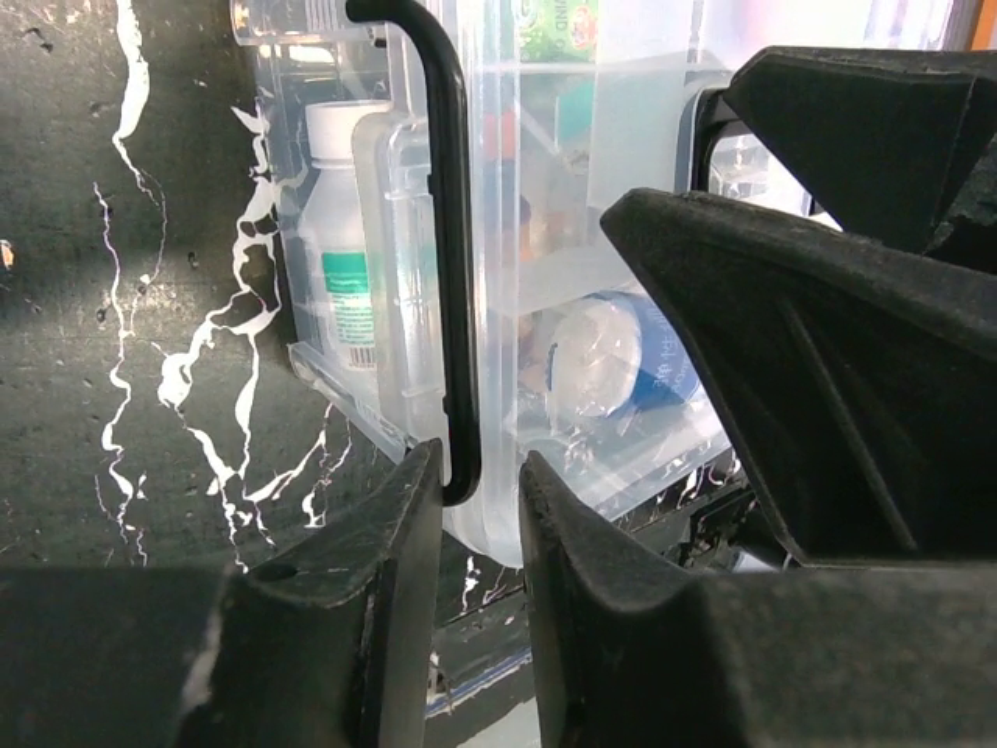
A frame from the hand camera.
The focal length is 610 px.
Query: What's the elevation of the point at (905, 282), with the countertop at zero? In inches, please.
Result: 7.7 inches.
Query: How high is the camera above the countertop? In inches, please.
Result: 8.8 inches.
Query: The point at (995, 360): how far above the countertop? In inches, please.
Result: 8.2 inches.
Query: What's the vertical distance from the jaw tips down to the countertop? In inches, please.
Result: 4.9 inches.
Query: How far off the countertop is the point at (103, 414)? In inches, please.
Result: 0.0 inches.
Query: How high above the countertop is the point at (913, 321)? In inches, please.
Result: 7.8 inches.
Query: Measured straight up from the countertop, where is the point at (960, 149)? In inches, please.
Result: 7.1 inches.
